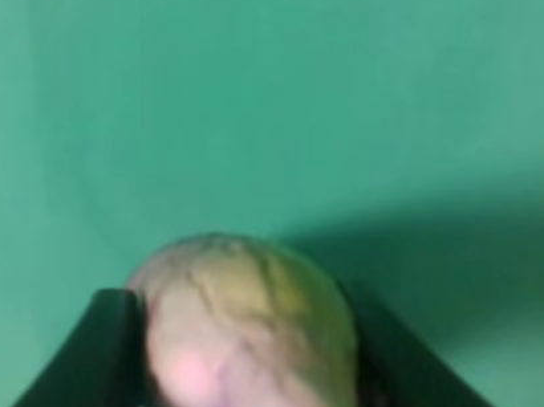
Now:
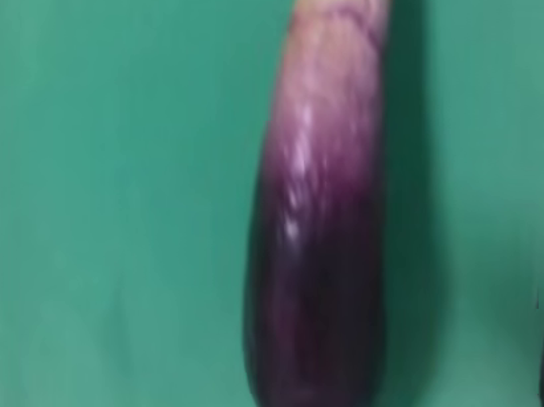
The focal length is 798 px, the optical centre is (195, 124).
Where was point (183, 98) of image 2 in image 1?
[277, 5]
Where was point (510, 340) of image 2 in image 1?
out of view
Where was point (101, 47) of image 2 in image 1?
out of view
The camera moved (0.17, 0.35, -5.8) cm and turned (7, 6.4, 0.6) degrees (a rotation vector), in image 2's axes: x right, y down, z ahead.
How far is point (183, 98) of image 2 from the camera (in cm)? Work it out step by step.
In image 1: (277, 5)
Lens distortion: small
Corrected for the turn = (277, 5) rotated by (-7, -6.4, -0.6) degrees = (186, 103)
Disparity in y = 103 - 98 = 5 px, too small to triangulate
Depth by eye ~ 25.8 cm
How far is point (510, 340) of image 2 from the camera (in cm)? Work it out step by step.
In image 1: out of view, so can't triangulate
Depth by eye ~ 25.1 cm
